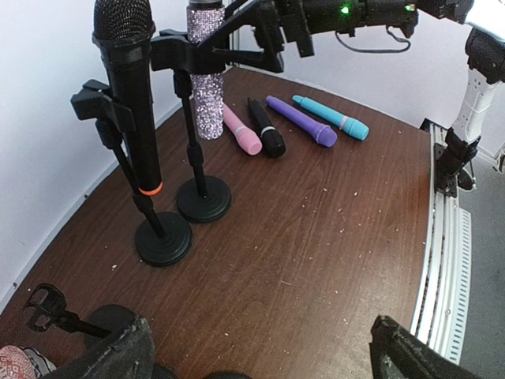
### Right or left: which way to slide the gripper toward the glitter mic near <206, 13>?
Pretty sure it's left.

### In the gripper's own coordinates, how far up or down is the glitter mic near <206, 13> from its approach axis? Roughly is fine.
Approximately 17 centimeters up.

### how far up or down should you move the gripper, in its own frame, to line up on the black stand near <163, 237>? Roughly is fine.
Go 16 centimeters down.

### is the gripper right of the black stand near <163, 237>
Yep.

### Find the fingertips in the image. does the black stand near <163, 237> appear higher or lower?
In the image, the black stand near <163, 237> appears higher than the fingertips.

